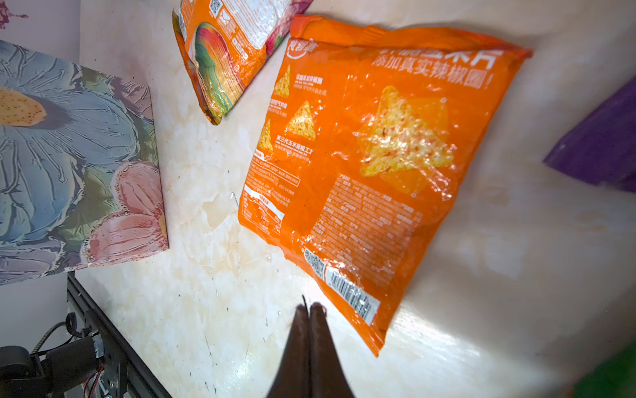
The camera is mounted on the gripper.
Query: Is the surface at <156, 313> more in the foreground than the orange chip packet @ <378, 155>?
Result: No
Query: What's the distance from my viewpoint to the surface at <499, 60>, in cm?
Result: 8.2 cm
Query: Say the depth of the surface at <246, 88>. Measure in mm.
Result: 192 mm
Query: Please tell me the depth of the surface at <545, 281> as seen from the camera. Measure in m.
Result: 0.090 m
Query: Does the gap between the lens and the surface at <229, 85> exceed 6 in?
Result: Yes
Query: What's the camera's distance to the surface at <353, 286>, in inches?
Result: 4.5 in
